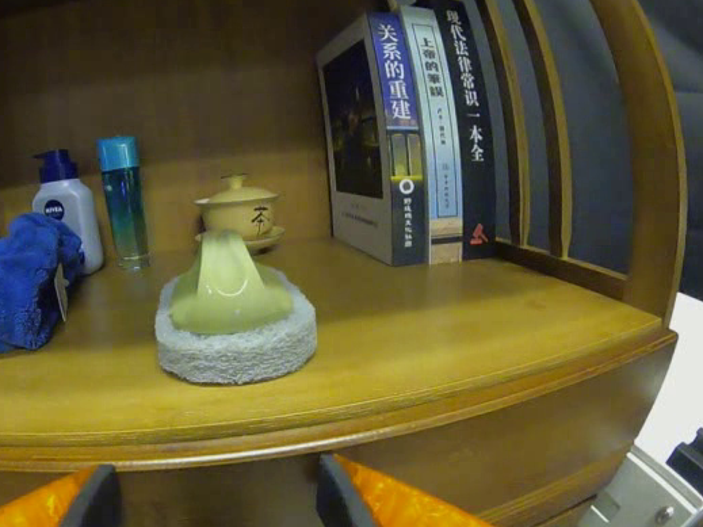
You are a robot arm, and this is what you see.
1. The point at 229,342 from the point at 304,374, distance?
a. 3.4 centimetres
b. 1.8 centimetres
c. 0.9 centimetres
a
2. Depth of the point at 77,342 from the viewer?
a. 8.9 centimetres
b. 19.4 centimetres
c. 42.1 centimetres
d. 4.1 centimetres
b
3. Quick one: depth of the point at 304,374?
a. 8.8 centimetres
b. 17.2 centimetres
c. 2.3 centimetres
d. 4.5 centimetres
b
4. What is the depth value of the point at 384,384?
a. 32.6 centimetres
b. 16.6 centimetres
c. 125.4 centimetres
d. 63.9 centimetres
b
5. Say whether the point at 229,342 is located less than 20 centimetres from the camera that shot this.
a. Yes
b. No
a
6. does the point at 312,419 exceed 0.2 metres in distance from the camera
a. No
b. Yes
a
